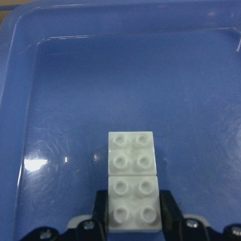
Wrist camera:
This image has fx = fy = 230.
Could you work out the distance between the white blocks at <134, 176> and the blue tray at <0, 125>, in millimetres?
102 millimeters

Determine whether the white blocks at <134, 176> is located at a distance greater than 300 millimeters from the camera. (Y/N)
N

What's the straight distance from the point at <110, 45> over to the point at <137, 139>, in millimetres?
121 millimeters

How long would a straight line from the point at <14, 121> to the point at <144, 166> be, in millimetres?
108 millimeters

At what distance from the camera does the blue tray at <0, 125> appear, in millimetres?
165 millimeters

At what distance from the camera does the point at <137, 139> appear, in millimetres?
160 millimeters

How far from the point at <12, 51> is the point at <57, 72>, in millimetres?
42 millimeters

Depth estimate for the point at <151, 54>, please. Give it in millimetres.
232 millimeters

